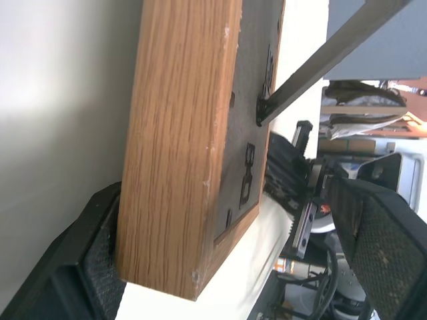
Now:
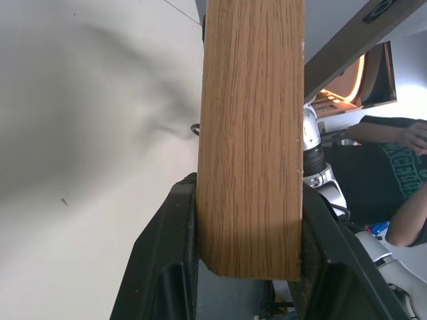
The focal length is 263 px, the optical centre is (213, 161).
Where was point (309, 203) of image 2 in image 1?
on the gripper
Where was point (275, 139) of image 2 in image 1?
moved
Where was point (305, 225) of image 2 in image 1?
on the gripper
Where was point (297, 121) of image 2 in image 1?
moved
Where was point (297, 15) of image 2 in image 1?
moved
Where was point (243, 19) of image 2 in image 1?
moved
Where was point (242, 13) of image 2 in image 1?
moved
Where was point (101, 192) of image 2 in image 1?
hidden
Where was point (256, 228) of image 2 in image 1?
moved
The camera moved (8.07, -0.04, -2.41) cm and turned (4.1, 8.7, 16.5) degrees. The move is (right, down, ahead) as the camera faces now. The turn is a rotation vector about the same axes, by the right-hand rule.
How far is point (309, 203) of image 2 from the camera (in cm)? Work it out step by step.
In image 1: it moves with the camera, so can't triangulate
Depth ~ 7.3 cm
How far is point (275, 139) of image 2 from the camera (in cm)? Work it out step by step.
In image 1: it moved, so can't triangulate
Depth ~ 7.1 cm
